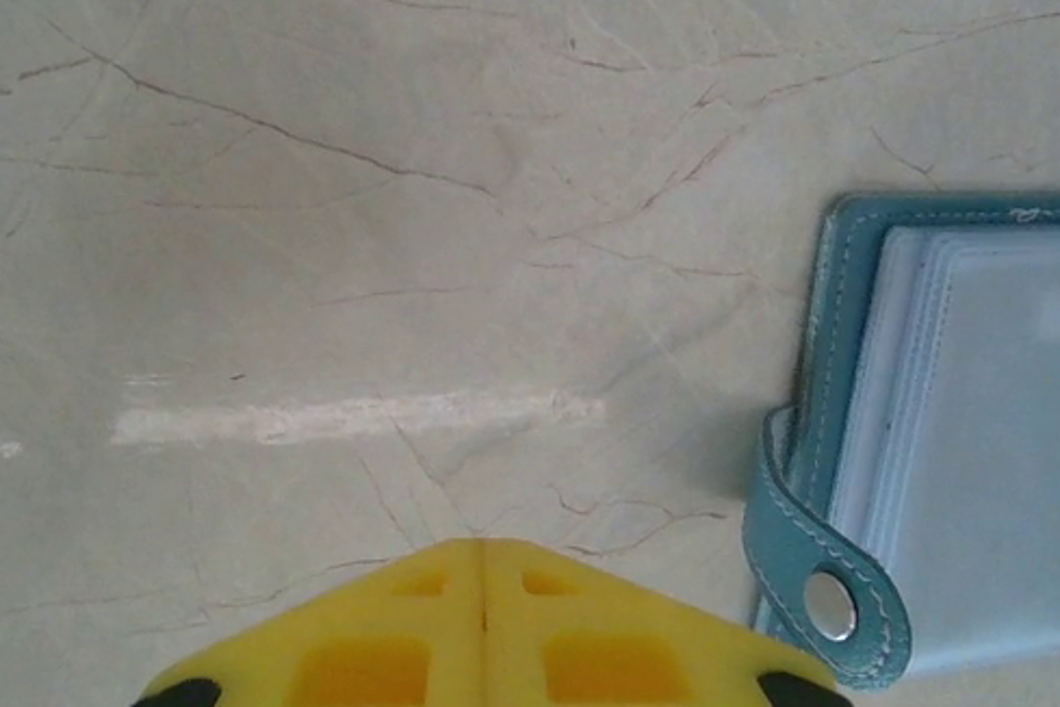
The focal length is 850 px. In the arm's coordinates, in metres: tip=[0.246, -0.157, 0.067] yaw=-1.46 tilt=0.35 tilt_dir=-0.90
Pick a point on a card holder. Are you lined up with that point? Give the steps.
Card holder: at (1011, 434)
Spot straight below the gripper: (389, 396)
Error right in the picture: about 0.121 m
Error up in the picture: about -0.018 m
Picture right, in the arm's axes = (cos(yaw), sin(yaw)) = (cos(-1.46), sin(-1.46)) = (0.111, -0.994)
Picture up, in the arm's axes = (-sin(yaw), cos(yaw)) = (0.994, 0.111)
Move = error right * picture right + error up * picture up = 0.121 * (0.111, -0.994) + (-0.018) * (0.994, 0.111) = (-0.004, -0.122) m
Target = tip + move = (0.246, -0.157) + (-0.004, -0.122) = (0.242, -0.279) m
Length of the move = sqrt((-0.004)^2 + (-0.122)^2) = 0.122 m
Lined up (within 0.02 m)? 0.122 >= 0.02, so no
